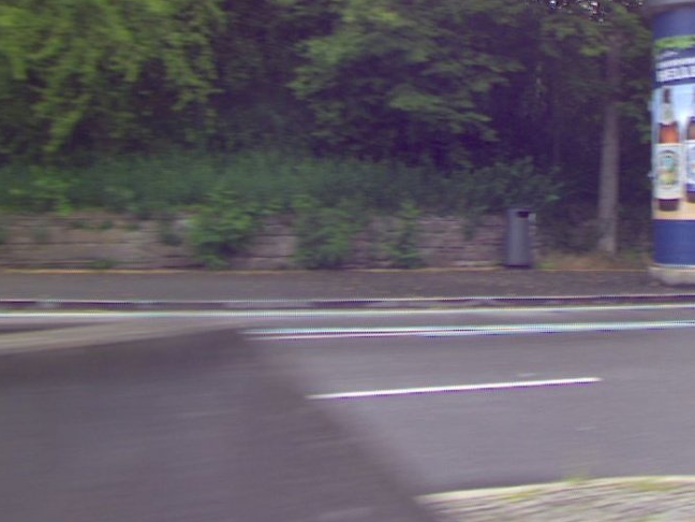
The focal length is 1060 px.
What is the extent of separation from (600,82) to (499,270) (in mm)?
3993

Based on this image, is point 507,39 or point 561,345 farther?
point 507,39

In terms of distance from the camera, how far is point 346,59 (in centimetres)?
1799

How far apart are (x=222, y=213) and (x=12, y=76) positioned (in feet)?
12.5

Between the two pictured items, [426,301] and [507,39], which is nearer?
[426,301]

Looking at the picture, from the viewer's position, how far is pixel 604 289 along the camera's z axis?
13.6m

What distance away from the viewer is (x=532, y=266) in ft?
52.7

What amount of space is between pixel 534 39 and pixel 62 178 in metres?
7.79

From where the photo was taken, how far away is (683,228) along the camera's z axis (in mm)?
14544

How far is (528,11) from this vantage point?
675 inches

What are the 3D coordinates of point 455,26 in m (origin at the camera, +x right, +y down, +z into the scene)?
(1.85, -3.84, 17.77)

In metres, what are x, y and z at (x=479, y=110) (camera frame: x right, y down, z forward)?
(2.27, -2.48, 17.84)

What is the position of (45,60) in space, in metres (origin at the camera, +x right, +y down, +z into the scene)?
(-4.76, -3.08, 17.43)

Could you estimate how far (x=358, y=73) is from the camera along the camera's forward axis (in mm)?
17250

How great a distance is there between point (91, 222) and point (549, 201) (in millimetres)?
7817

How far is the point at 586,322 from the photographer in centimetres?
1079

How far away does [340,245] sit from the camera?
16919mm

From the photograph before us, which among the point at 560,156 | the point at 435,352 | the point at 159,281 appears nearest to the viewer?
the point at 435,352

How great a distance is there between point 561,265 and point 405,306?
551 centimetres

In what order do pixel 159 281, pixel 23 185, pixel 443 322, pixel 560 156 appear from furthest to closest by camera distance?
pixel 560 156, pixel 23 185, pixel 159 281, pixel 443 322

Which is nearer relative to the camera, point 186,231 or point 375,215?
point 186,231

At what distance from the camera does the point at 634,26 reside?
16.1 m

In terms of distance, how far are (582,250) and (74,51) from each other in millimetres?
8868
